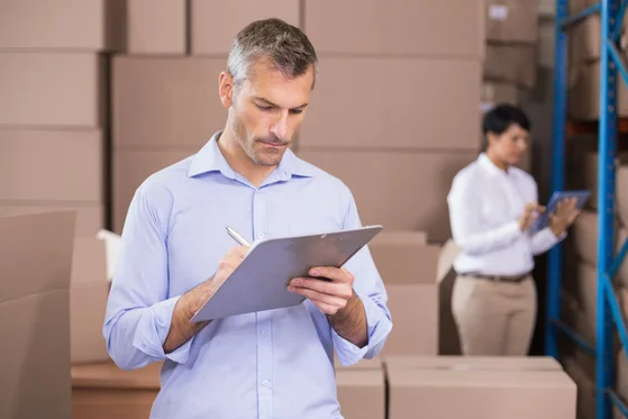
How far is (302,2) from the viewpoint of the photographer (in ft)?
11.0

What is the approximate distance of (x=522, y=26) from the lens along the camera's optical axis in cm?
391

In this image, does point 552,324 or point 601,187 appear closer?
point 601,187

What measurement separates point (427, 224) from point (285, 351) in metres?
2.14

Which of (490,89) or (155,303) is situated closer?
(155,303)

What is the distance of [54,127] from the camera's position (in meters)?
3.35

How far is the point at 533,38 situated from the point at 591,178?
81cm

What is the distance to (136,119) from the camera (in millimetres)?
3399

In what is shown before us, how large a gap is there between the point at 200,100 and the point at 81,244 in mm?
1046

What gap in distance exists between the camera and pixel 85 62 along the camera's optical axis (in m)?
3.31

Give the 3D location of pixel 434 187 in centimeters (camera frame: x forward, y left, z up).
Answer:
(343, -51, 10)

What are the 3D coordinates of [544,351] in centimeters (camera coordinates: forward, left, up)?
(416, -119, -73)

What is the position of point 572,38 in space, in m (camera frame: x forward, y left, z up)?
(3.74, -1.20, 0.79)

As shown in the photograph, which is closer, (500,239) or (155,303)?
(155,303)

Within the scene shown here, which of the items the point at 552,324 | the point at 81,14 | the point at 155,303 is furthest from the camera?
the point at 552,324

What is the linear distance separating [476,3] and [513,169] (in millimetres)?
715

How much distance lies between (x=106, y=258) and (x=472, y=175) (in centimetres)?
148

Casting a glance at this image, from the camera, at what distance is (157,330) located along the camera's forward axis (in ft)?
4.18

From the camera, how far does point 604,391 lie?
296 centimetres

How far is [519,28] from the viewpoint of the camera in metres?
3.91

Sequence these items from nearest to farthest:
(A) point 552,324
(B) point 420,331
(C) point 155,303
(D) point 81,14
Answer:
(C) point 155,303 → (B) point 420,331 → (D) point 81,14 → (A) point 552,324

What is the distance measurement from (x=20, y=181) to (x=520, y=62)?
7.89 ft

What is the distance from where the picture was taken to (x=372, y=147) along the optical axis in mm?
3389
